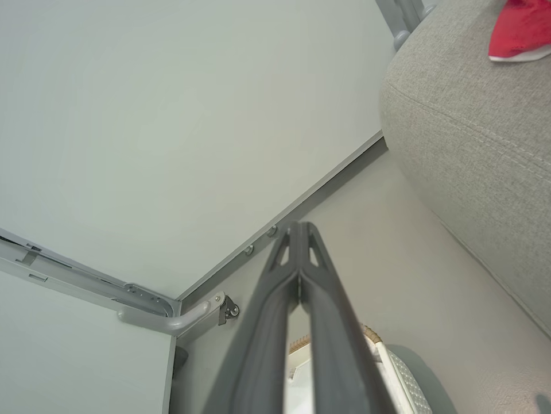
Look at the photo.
Camera-wise, the spot at (x=164, y=373) or the spot at (x=445, y=375), which is closer? Reply in plain English.
The spot at (x=445, y=375) sits closer.

Camera-wise, the spot at (x=42, y=191) or the spot at (x=418, y=275), which is closer? Reply in plain English.
The spot at (x=418, y=275) sits closer.

Camera-wise, the spot at (x=238, y=30) or the spot at (x=288, y=108), which is closer? Reply in plain English.
The spot at (x=238, y=30) sits closer.

Could you work out the distance between the spot at (x=445, y=375) and the spot at (x=288, y=108), in mm? Reply in plain English.
Close to 562mm.

What is the distance between the camera and the spot at (x=5, y=293), in mm? Reply in plain English.
The camera is 588mm from the spot at (x=5, y=293).

